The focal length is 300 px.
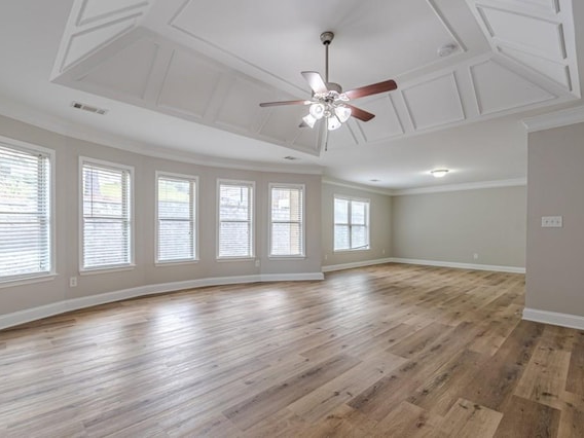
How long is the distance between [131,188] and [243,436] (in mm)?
4195

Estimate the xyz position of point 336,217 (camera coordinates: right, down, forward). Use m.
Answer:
(1.23, -0.04, 8.43)

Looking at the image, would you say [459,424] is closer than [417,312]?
Yes

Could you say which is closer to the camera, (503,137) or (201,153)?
(503,137)

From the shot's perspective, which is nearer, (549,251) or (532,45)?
(532,45)

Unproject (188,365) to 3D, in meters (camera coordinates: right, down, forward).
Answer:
(-0.88, 1.24, 2.49)

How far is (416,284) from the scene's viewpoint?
6368mm

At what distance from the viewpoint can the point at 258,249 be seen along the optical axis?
6.35m

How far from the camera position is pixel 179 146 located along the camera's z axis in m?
4.92

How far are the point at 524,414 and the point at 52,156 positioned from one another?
529 centimetres

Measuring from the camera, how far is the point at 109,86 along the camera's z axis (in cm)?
305

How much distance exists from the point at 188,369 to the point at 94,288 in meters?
2.74

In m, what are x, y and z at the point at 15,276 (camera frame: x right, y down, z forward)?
(-3.23, 0.67, 3.34)

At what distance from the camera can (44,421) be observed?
173 centimetres

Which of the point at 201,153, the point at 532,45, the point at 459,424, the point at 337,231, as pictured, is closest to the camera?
the point at 459,424

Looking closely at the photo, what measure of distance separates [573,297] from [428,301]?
66.2 inches

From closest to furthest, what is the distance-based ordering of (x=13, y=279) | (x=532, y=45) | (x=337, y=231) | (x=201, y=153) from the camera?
(x=532, y=45)
(x=13, y=279)
(x=201, y=153)
(x=337, y=231)

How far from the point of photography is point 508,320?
3.96 m

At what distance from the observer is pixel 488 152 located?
5450 mm

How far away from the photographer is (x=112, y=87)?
10.1 feet

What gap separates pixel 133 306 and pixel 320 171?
449cm

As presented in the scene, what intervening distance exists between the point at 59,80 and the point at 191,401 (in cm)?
312

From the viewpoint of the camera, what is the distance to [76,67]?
2.70m
